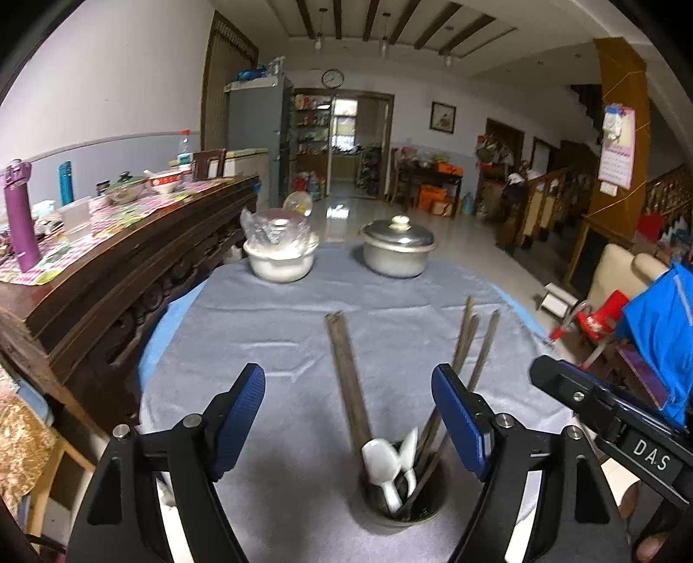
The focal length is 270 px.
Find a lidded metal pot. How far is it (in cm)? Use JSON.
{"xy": [399, 249], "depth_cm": 63.3}
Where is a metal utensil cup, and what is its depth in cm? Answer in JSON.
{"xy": [400, 504], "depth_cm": 19.4}
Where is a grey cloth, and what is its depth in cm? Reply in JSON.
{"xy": [269, 328], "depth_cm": 48.4}
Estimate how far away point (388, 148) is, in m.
4.184
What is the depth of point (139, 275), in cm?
38.0
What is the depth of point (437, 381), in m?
0.113
